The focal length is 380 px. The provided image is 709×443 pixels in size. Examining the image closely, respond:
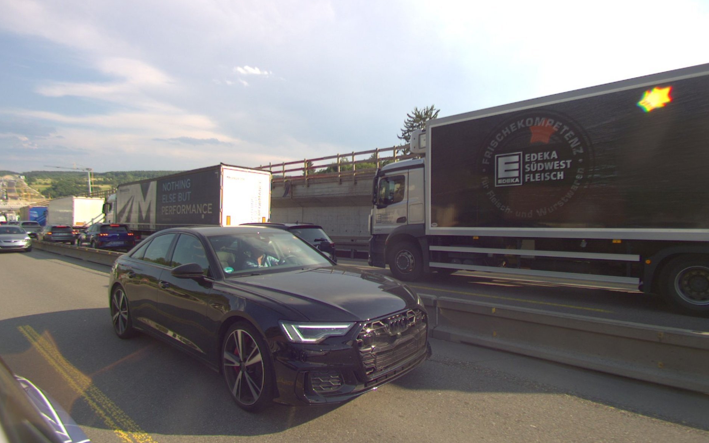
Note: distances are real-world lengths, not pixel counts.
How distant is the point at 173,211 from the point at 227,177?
503cm

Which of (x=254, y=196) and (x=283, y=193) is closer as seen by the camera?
(x=254, y=196)

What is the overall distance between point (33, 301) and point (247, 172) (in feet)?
33.7

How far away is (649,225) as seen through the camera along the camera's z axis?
621 centimetres

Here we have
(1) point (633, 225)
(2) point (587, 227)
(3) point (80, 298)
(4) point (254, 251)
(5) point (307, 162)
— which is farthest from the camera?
(5) point (307, 162)

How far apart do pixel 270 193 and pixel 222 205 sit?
243cm

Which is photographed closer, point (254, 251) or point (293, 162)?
point (254, 251)

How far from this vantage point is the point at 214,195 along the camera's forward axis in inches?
646

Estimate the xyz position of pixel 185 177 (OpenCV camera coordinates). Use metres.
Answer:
(-8.25, -2.07, 18.34)

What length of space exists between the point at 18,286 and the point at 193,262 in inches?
276

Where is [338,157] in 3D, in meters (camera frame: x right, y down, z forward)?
(-0.90, -3.46, 21.06)

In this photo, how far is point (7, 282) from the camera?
9.78m

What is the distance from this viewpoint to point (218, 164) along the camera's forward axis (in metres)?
15.8

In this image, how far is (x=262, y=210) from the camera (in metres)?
17.4

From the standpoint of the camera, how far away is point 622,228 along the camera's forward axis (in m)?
6.46

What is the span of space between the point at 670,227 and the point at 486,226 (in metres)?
2.96

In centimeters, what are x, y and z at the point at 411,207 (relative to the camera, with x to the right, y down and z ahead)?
(141, -35, 943)

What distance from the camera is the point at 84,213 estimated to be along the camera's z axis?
35442 mm

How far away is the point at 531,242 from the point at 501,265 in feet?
6.85

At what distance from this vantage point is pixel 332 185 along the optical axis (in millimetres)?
21690

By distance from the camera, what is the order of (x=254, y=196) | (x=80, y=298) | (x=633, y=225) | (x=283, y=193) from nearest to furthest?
(x=633, y=225) < (x=80, y=298) < (x=254, y=196) < (x=283, y=193)

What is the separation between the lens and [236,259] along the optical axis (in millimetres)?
4934

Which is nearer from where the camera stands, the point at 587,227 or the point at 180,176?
the point at 587,227
